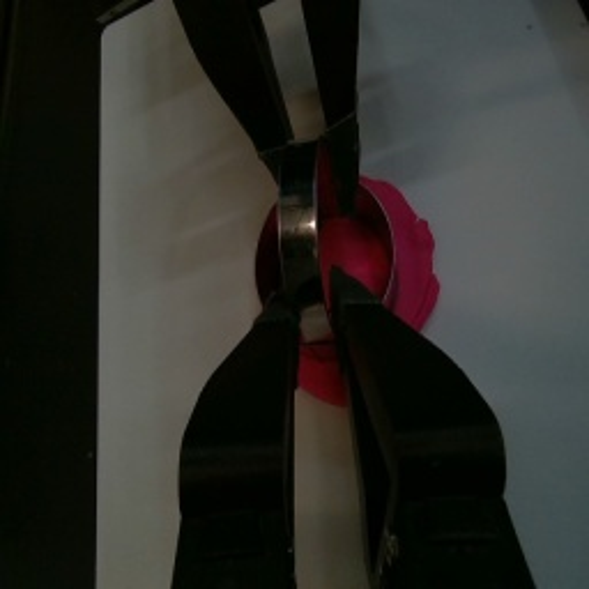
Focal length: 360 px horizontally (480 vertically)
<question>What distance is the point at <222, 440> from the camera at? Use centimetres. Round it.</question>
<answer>7</answer>
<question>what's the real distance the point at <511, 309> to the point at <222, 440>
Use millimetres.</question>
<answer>134</answer>
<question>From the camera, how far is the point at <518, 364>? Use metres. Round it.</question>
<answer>0.15</answer>
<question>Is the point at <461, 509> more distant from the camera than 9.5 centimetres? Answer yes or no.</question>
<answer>No.</answer>
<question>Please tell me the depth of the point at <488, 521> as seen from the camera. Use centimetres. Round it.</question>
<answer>7</answer>
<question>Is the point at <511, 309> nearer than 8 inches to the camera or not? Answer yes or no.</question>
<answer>Yes.</answer>
